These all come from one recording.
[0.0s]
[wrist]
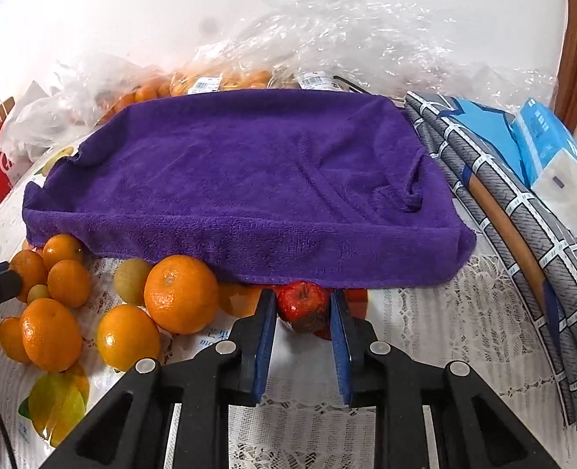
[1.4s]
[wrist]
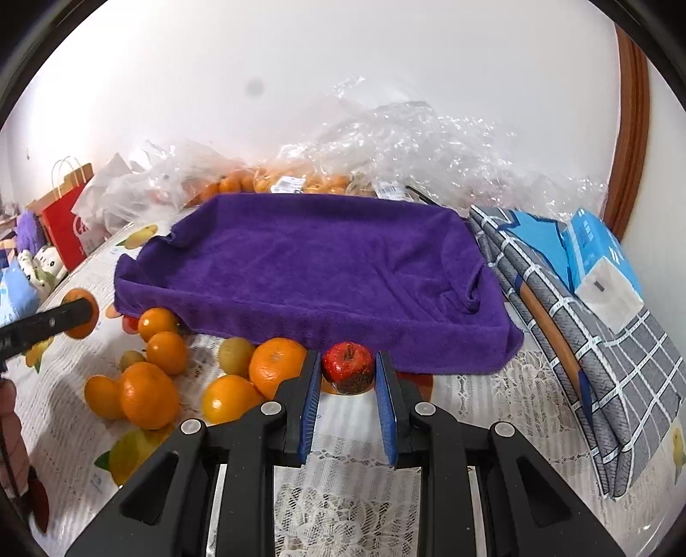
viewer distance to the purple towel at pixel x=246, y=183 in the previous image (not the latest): 0.20 metres
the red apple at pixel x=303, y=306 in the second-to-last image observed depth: 0.11 metres
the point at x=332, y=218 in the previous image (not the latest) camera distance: 0.17 metres
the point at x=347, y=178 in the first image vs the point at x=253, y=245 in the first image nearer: the point at x=253, y=245 in the first image
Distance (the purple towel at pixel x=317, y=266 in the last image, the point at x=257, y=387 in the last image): 0.14 metres
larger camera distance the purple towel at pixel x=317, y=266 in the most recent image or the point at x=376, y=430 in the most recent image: the purple towel at pixel x=317, y=266 in the most recent image
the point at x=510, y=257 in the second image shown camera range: 0.22 metres
